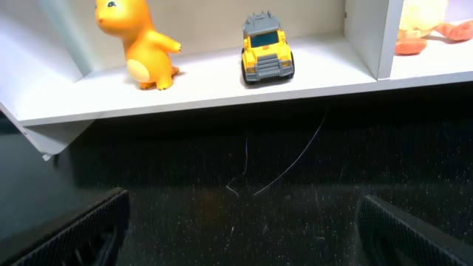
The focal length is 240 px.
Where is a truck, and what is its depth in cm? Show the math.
Position in the image: (267, 50)
Opposite edges: (242, 50), (287, 43)
Span in pixels = sqrt((287 - 242)^2 + (50 - 43)^2) = 46 px
Physical span ≈ 5.4 cm
Distance from the camera = focal length * physical span / span in pixels = 240 * 5.4 / 46 = 28.2 cm
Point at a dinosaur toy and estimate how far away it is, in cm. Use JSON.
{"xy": [137, 44], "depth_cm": 32.4}
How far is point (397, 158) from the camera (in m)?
0.280
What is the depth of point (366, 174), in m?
0.273
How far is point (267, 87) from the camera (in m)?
0.297
